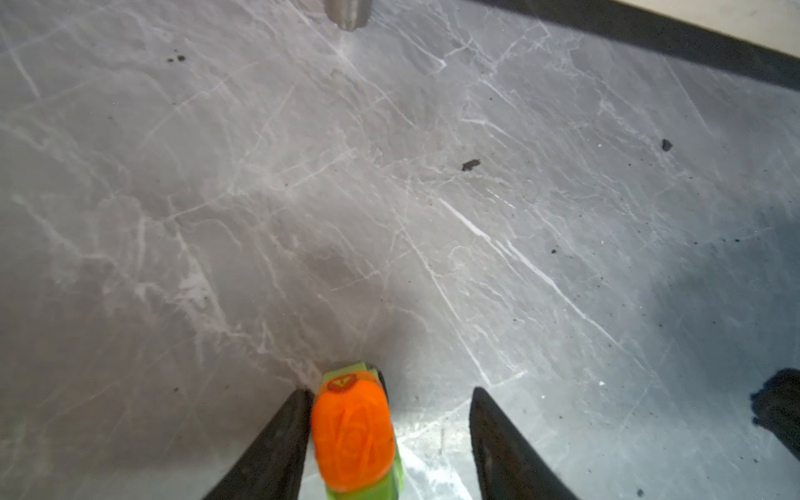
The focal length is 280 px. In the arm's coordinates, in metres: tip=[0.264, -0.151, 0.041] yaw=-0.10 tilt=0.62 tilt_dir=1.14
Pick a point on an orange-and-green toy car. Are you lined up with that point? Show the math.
Orange-and-green toy car: at (352, 432)
Where the gripper would land, going straight down: (387, 406)
Error right in the picture ≈ -0.012 m
Error up in the picture ≈ -0.003 m
Picture right, in the arm's axes = (cos(yaw), sin(yaw)) = (cos(-0.10), sin(-0.10)) = (0.995, -0.100)
Picture up, in the arm's axes = (-sin(yaw), cos(yaw)) = (0.100, 0.995)
Move = error right * picture right + error up * picture up = -0.012 * (0.995, -0.100) + (-0.003) * (0.100, 0.995) = (-0.012, -0.002) m
New position = tip + move = (0.264, -0.151) + (-0.012, -0.002) = (0.252, -0.153) m
Distance to move = sqrt((-0.012)^2 + (-0.002)^2) = 0.012 m
Lined up (within 0.02 m)? 0.012 < 0.02, so yes
